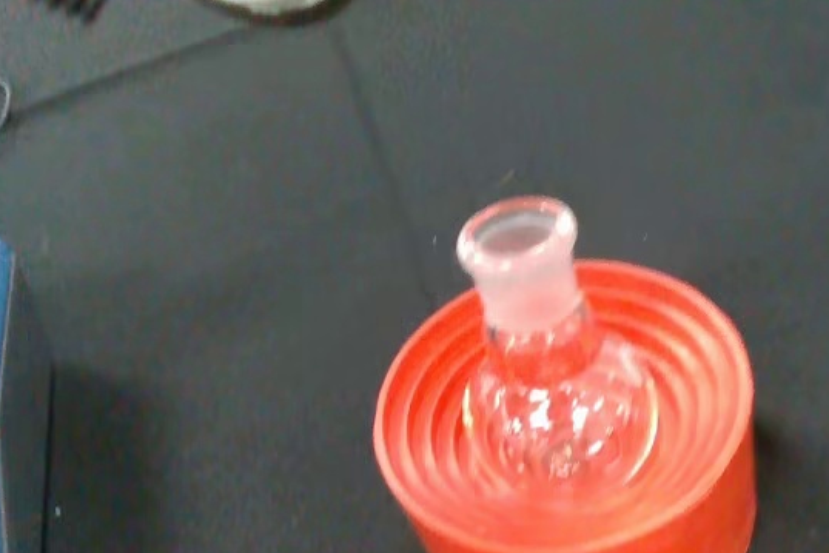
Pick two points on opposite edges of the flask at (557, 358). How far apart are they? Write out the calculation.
True size ≈ 7.3 cm
Endpoints: (552, 199), (563, 502)
Size in pixels = √((563 − 552)² + (502 − 199)²) = 303 px
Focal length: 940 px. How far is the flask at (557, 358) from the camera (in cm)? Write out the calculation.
Distance = focal length × true size / size in pixels = 940 × 7.3 / 303 = 22.6 cm
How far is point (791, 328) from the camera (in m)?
0.296
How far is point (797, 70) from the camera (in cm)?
38.2
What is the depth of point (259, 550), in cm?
28.7
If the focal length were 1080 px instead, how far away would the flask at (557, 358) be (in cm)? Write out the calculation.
Distance = focal length × true size / size in pixels = 1080 × 7.3 / 303 = 26.0 cm
